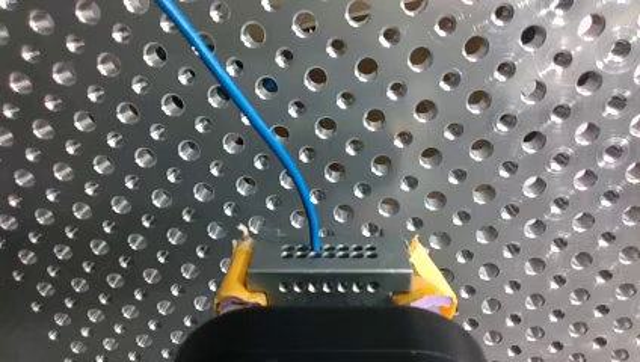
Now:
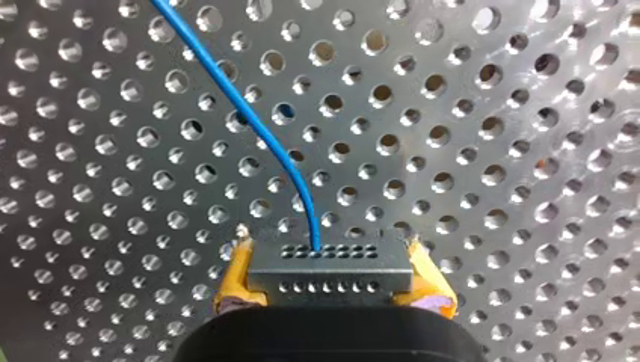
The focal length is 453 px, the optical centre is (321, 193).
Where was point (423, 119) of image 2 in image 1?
[409, 94]
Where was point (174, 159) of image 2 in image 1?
[156, 137]
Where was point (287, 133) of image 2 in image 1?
[271, 109]
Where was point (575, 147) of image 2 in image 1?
[563, 120]
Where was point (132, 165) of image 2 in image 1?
[111, 143]
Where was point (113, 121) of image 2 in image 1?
[91, 97]
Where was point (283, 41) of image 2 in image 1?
[263, 12]
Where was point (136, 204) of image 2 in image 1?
[117, 183]
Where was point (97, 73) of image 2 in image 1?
[71, 46]
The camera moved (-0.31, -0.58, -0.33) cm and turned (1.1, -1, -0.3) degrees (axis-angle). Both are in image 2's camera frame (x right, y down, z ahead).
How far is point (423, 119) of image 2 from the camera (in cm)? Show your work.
Same point in image 1: (409, 94)
Lens distortion: small
Without the rotation = (409, 94) rotated by (-1.1, 1, 0.3) degrees = (417, 103)
Shift in y = 103 − 119 = -16 px
Pixels from centre = 103 − 193 = -90 px
Depth = (focal length × move down − pixels from centre × move ahead) ÷ shift = (453 × (-0.58) − (-90) × (-0.33)) ÷ (-16) = (-262.74 − 29.7) ÷ (-16) = -292.44 ÷ (-16) = 18.3 cm
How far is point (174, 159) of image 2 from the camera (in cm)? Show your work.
Same point in image 1: (156, 137)
Lens distortion: small
Without the rotation = (156, 137) rotated by (-1.1, 1, 0.3) degrees = (166, 145)
Shift in y = 145 − 159 = -14 px
Pixels from centre = 145 − 193 = -48 px
Depth = (focal length × move down − pixels from centre × move ahead) ÷ shift = (453 × (-0.58) − (-48) × (-0.33)) ÷ (-14) = (-262.74 − 15.84) ÷ (-14) = -278.58 ÷ (-14) = 19.9 cm
